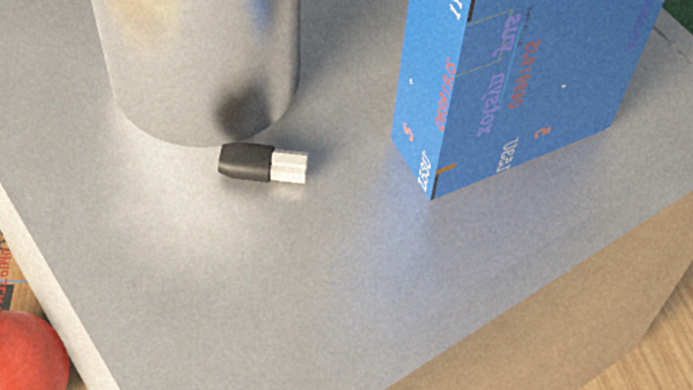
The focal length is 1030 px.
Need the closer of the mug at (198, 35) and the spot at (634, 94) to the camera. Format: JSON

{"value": "mug at (198, 35)"}

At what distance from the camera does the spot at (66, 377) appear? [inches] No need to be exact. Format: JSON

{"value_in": 24}

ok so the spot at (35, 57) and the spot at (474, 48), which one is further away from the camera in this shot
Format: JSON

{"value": "spot at (35, 57)"}

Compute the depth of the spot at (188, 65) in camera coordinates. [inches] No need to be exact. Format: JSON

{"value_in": 16}

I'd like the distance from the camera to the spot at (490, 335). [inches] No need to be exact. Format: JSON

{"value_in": 17}

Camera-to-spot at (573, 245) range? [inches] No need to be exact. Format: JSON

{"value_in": 17}

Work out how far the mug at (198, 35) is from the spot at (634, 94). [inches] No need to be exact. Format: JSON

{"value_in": 8}

